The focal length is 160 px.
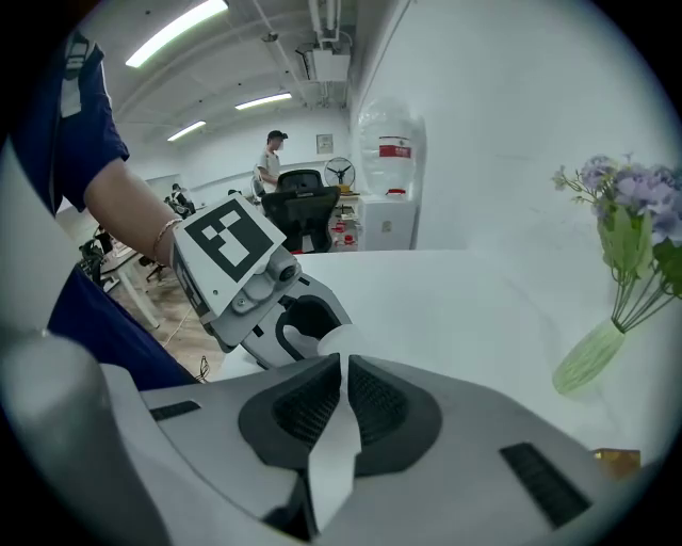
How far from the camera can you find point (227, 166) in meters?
3.636

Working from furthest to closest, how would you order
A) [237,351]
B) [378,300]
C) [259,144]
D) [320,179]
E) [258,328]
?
[259,144], [320,179], [378,300], [237,351], [258,328]

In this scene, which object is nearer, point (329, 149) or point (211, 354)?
point (211, 354)

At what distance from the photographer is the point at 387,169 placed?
29.48 inches

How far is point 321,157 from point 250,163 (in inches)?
80.88

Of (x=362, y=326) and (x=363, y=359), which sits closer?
(x=363, y=359)

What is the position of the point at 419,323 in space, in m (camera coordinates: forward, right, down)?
(0.244, 0.124, 0.079)

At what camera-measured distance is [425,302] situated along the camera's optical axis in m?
0.284

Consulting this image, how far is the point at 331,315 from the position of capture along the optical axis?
17.9 cm

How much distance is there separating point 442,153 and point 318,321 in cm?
79.3

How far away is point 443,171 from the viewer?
1.771ft

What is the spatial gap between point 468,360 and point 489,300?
0.176 m

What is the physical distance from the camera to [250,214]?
12.4cm

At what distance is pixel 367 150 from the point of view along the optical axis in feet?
2.416

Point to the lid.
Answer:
(337,339)

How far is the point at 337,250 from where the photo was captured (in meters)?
1.392

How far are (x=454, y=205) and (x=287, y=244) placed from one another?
1.198m

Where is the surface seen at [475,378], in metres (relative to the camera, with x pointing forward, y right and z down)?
(0.156, 0.175, 0.136)
